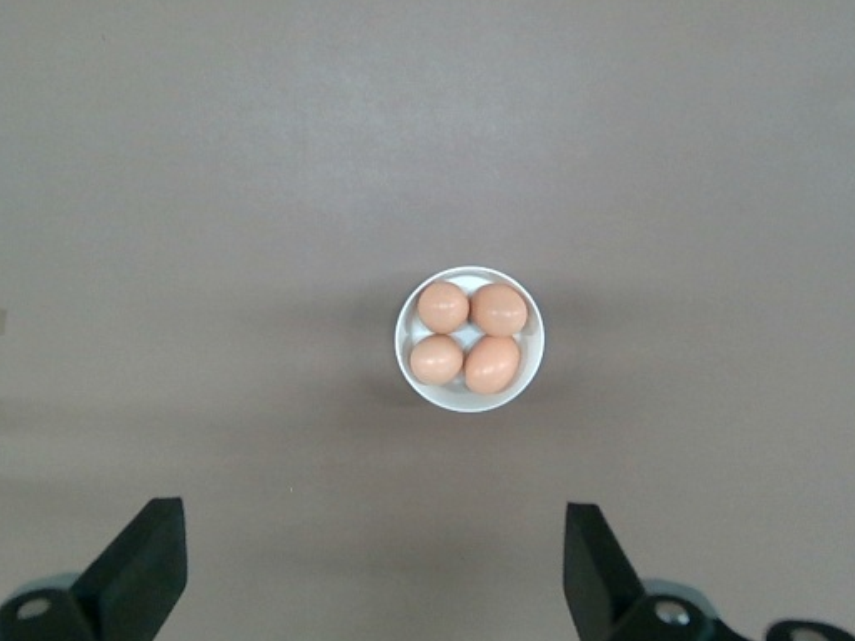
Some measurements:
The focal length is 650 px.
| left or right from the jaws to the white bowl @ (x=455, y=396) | Right |
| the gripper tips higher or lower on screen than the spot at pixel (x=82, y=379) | Lower |
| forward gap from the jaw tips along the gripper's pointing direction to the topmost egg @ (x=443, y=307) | 34.8 cm |
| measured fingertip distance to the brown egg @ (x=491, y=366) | 36.0 cm |
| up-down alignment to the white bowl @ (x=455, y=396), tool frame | 7.8 cm down |
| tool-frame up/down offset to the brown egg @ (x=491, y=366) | 4.9 cm down |
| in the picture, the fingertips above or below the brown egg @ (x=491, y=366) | Below |
